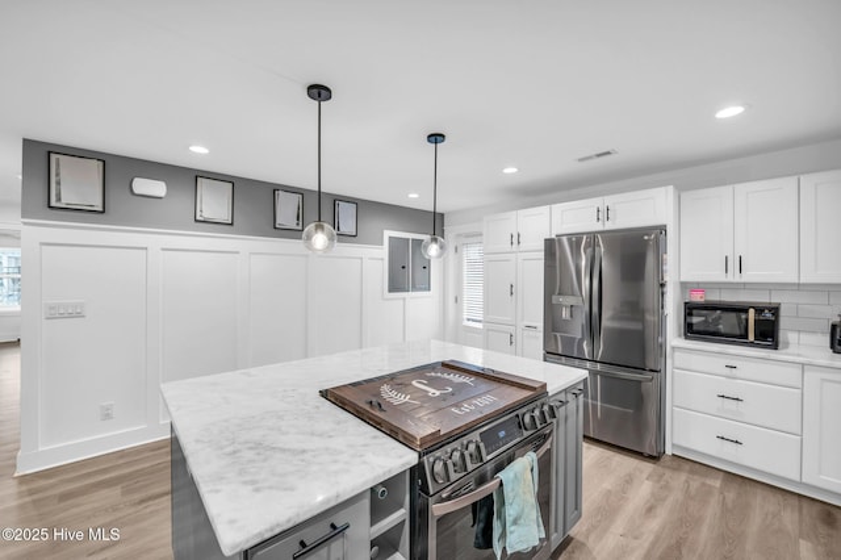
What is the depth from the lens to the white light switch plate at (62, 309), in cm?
270.9
